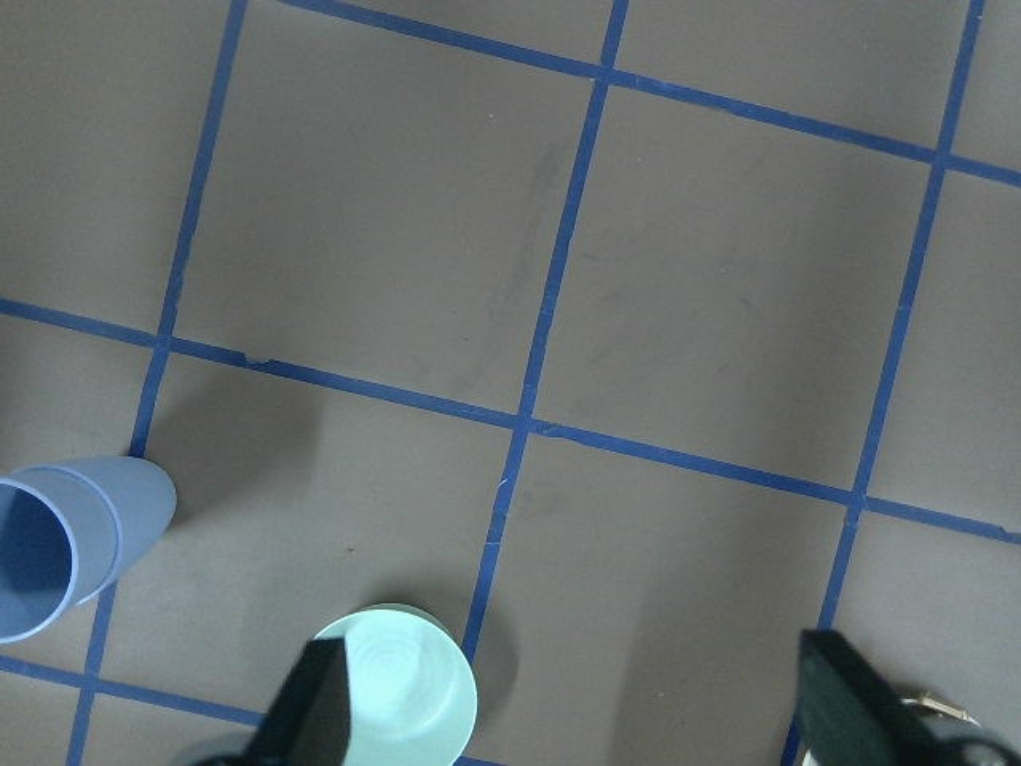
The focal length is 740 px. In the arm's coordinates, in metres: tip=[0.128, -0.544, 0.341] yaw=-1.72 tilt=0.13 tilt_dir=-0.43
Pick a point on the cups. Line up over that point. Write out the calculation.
Cups: pixel (72, 541)
Where the gripper would land: (516, 475)
Error right in the picture ≈ -0.218 m
Error up in the picture ≈ -0.010 m
Picture right, in the arm's axes = (cos(yaw), sin(yaw)) = (cos(-1.72), sin(-1.72)) = (-0.149, -0.989)
Picture up, in the arm's axes = (-sin(yaw), cos(yaw)) = (0.989, -0.149)
Move = error right × picture right + error up × picture up = -0.218 × (-0.149, -0.989) + (-0.010) × (0.989, -0.149) = (0.023, 0.217) m
Goal = tip + move = (0.128, -0.544) + (0.023, 0.217) = (0.151, -0.327) m
Distance to move = √(0.023² + 0.217²) = 0.218 m
Lined up to begin with (within 0.02 m)? 0.218 ≥ 0.02, so no
